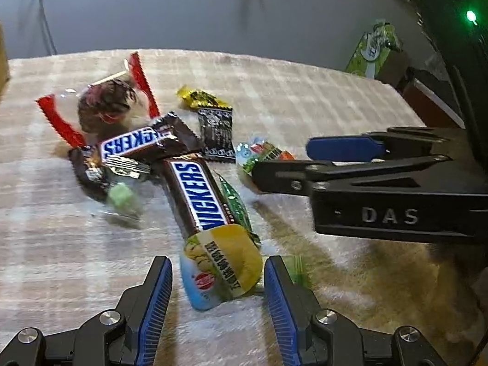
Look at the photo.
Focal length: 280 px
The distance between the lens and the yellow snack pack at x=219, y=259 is thirteen centimetres.
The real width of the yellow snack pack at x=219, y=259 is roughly four centimetres.
